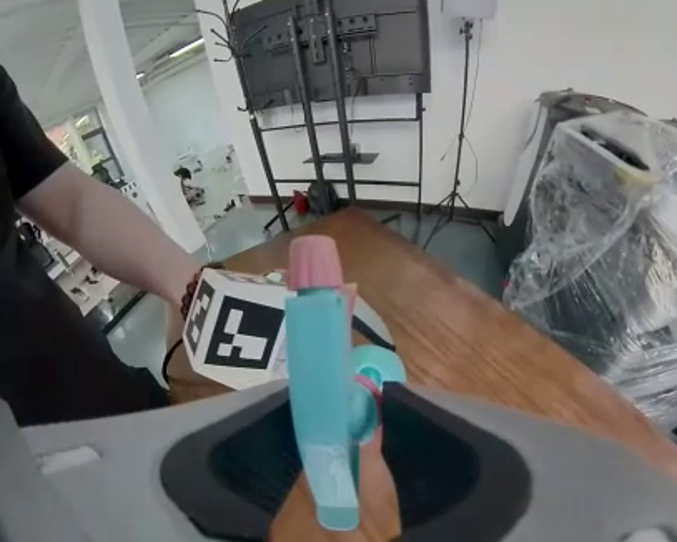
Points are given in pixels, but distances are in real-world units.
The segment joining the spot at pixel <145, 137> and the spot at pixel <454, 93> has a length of 81.0 inches.
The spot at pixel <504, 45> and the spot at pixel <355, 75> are 31.9 inches apart.
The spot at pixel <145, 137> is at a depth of 56.0 inches.
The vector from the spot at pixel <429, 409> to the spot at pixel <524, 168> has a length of 59.8 inches.
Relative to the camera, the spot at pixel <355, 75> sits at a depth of 43.6 inches.
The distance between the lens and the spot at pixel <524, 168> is 42.8 inches.
